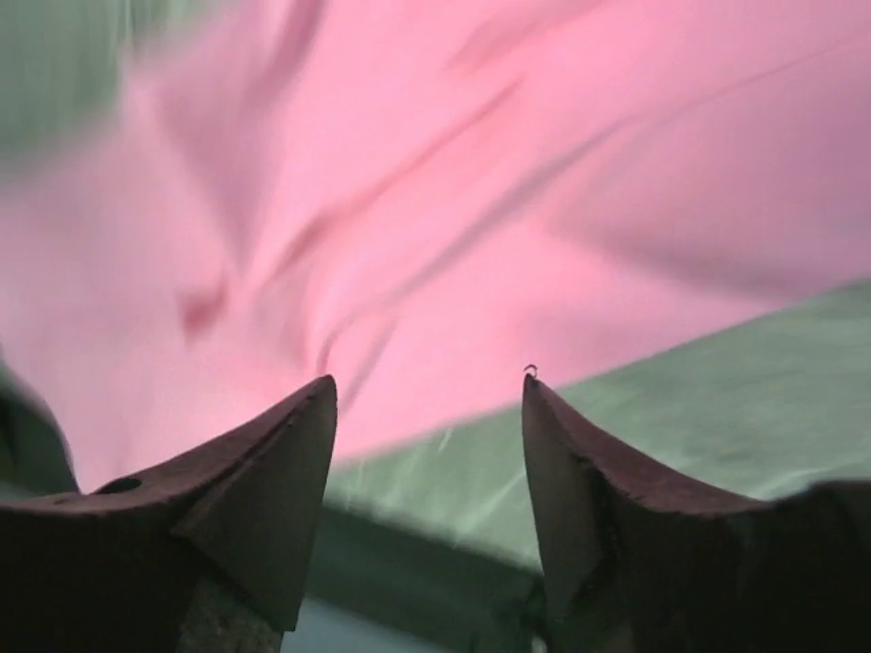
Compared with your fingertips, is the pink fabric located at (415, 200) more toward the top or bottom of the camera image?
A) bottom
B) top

B) top

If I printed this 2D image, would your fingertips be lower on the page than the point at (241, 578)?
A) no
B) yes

A) no

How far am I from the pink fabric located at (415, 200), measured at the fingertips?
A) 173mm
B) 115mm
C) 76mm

B) 115mm

